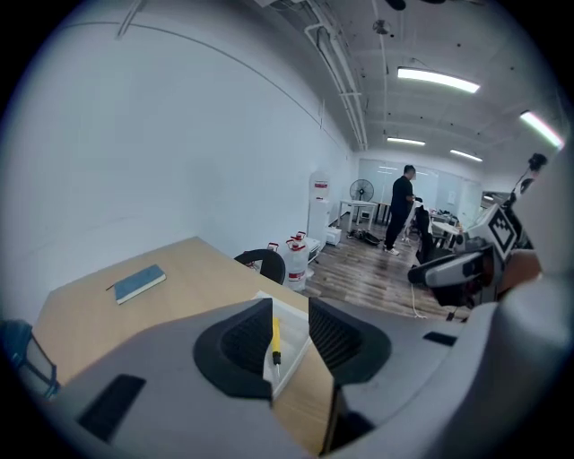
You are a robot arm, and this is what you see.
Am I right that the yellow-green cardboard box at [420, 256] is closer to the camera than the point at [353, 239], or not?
I don't see a yellow-green cardboard box.

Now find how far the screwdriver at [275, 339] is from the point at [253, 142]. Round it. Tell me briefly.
Around 1.3 meters, point to point.

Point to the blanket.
I can't tell, because I don't see any blanket.

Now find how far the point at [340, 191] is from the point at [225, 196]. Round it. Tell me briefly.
Around 3.5 meters, point to point.

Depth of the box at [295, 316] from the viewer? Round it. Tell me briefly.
Around 0.3 meters.

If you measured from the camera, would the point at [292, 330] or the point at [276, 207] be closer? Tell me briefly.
The point at [292, 330] is closer.

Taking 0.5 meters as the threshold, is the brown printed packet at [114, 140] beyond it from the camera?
I can't spot any brown printed packet.

